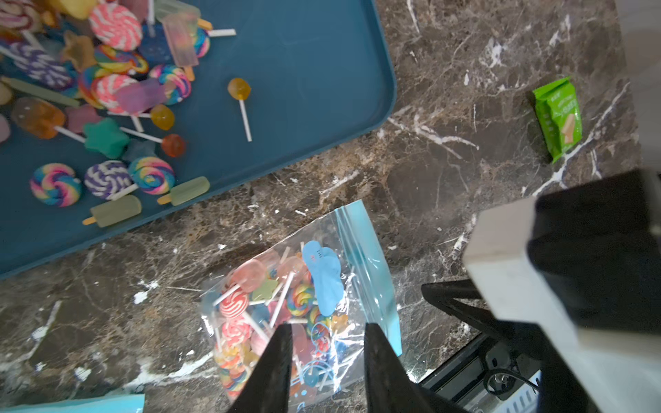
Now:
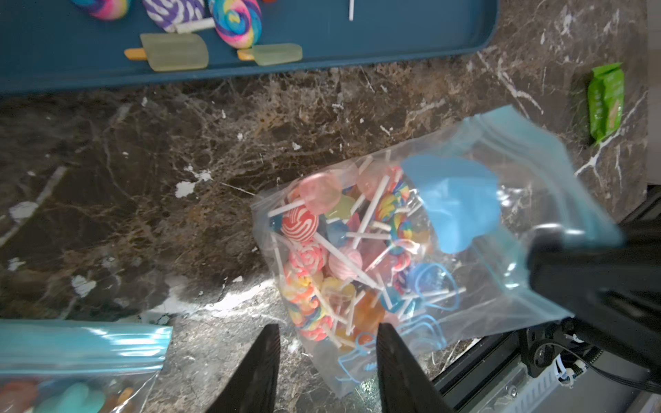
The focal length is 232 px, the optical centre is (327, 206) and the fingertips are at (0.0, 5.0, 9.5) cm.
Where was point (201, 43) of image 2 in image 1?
[133, 198]
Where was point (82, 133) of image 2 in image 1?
[67, 276]
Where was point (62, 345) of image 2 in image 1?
out of view
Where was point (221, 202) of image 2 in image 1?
[168, 300]
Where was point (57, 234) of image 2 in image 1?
[62, 343]
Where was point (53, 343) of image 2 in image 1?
out of view
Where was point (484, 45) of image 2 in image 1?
[389, 114]
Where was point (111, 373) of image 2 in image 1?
out of view
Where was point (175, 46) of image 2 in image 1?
[115, 208]
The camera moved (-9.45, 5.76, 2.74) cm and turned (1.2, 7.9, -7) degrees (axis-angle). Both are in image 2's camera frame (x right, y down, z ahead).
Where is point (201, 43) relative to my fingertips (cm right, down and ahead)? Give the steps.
Same point in image 1: (133, 198)
Lens distortion: small
With the camera's turn undone = (133, 198) rotated by (-1.2, -7.9, 7) degrees = (74, 173)
Parallax in y = 173 - 43 = 130 px
Pixels from centre = 173 - 206 = -33 px
Depth = (focal length · move down - pixels from centre · move ahead) / parallax = (232 · 5.76 - (-33) · 2.74) / 130 = (1336.32 - (-90.42)) / 130 = 1426.74 / 130 = 11.0 cm
Right of the camera ≈ -6.0 cm
Down from the camera ≈ -7.3 cm
From the fingertips = (right, down, depth) - fingertips = (-6.0, -7.3, 11.0) - (0.0, 5.0, 9.5) = (-6.0, -12.3, 1.5) cm
Is that point where the fingertips would close? no
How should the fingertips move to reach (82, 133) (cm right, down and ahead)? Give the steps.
Same point in image 1: (67, 276)
Lens distortion: small
With the camera's turn undone = (67, 276) rotated by (-1.2, -7.9, 7) degrees = (-30, 255)
Parallax in y = 255 - 133 = 122 px
Pixels from centre = 255 - 206 = 49 px
Depth = (focal length · move down - pixels from centre · move ahead) / parallax = (232 · 5.76 - 49 · 2.74) / 122 = (1336.32 - 134.26) / 122 = 1202.06 / 122 = 9.9 cm
Right of the camera = (x - centre x) · depth / focal length = (82 - 327) · 9.9 / 232 = -10.5 cm
Down from the camera = (y - centre y) · depth / focal length = (133 - 206) · 9.9 / 232 = -3.1 cm
From the fingertips = (right, down, depth) - fingertips = (-10.5, -3.1, 9.9) - (0.0, 5.0, 9.5) = (-10.5, -8.1, 0.4) cm
Is that point where the fingertips would close? no
